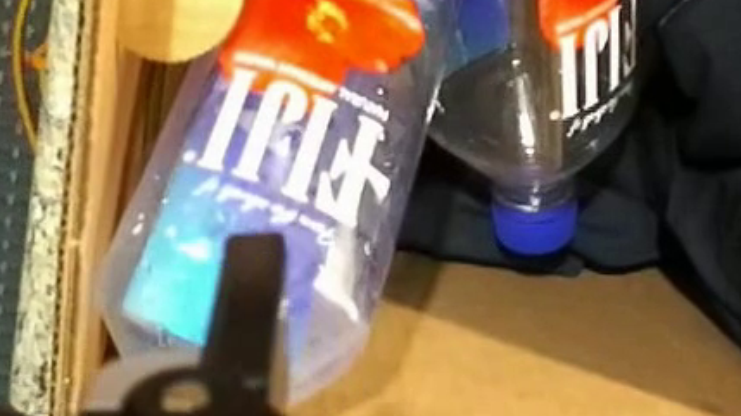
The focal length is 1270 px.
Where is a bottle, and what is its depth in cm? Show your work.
Pixel: (292, 138)
Edge pixels: (178, 95), (414, 174)
Apparent span = sqrt((414 - 178)^2 + (174 - 95)^2) = 249 px
True span ≈ 6.3 cm
Depth = focal length * true span / apparent span = 1270 * 6.3 / 249 = 32.1 cm
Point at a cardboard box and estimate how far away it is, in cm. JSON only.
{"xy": [553, 394], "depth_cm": 40.4}
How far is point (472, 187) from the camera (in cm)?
46.0
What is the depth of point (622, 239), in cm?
48.9
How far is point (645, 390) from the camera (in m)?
0.418
